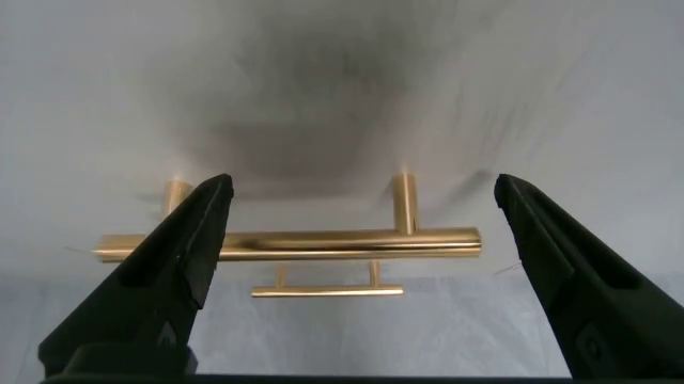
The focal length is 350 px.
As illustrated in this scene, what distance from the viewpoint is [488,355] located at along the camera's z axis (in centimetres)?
50.8

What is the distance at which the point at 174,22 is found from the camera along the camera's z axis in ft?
0.326

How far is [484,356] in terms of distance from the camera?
508mm

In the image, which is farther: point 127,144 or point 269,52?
point 127,144

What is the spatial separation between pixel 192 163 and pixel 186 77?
0.057 meters

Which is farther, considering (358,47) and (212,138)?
(212,138)

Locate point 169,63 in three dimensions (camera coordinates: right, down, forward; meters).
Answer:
(-0.056, -0.042, 0.114)

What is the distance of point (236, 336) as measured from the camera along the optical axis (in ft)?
1.719

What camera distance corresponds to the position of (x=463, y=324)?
1.684ft

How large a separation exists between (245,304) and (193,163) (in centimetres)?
42.0

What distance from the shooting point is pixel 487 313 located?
1.685ft

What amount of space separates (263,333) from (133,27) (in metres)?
0.500

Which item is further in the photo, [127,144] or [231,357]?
[231,357]

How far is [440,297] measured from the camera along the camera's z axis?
1.709 feet

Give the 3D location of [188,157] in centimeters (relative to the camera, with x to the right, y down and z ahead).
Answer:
(-7.0, -1.6, 16.2)

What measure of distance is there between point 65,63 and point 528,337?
23.51 inches

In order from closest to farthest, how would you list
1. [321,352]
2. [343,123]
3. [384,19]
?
[384,19] → [343,123] → [321,352]

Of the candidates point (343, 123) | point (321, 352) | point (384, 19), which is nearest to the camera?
point (384, 19)

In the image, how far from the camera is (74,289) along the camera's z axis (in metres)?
0.548

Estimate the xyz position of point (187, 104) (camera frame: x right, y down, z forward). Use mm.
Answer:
(-57, -33, 131)

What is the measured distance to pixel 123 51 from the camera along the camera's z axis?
0.359 feet

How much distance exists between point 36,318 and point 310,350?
0.430 metres

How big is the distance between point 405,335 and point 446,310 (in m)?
0.070
